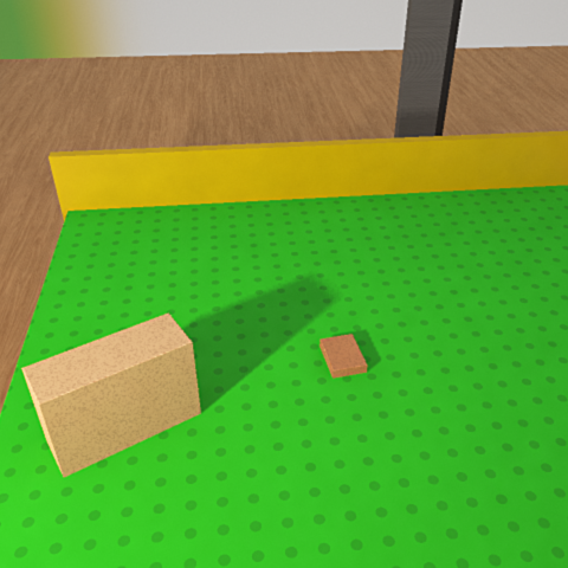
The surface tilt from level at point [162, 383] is 90 degrees.
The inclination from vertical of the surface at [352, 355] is 90 degrees.
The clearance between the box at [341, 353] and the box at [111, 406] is 17.4cm.
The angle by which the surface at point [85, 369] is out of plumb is 90 degrees.
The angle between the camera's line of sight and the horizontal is 36 degrees.
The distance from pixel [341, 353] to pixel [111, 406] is 30.4cm.
